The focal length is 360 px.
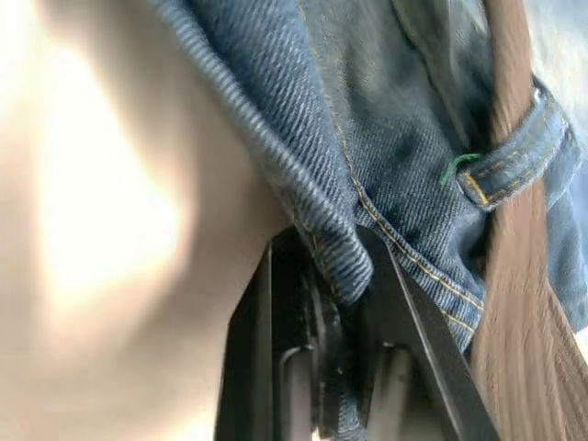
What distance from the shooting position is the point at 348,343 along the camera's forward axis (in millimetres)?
64

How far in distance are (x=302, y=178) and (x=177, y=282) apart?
0.040 meters

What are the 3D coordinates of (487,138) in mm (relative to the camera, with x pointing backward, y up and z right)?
(-98, 21, 54)

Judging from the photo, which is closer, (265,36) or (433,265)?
(265,36)

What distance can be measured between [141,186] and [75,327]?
33 millimetres

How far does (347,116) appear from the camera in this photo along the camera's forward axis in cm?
9.9

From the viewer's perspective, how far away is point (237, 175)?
0.285ft

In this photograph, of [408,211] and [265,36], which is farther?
[408,211]

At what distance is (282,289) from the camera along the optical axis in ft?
0.207

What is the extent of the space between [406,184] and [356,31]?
4.8cm

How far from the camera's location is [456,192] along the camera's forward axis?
9.4 centimetres

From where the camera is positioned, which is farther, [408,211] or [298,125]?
[408,211]

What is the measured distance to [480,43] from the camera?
103mm

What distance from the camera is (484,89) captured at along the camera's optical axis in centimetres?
10.2

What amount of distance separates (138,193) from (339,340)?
0.174ft

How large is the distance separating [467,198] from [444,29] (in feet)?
0.171

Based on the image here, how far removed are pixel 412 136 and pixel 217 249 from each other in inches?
2.37

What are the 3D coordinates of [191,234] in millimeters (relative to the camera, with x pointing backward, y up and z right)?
(-85, -5, -23)

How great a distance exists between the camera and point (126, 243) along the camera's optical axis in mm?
79

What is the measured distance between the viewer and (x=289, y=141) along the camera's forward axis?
6.9 centimetres

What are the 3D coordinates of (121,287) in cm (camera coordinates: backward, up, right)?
(-7.8, -1.6, -3.7)
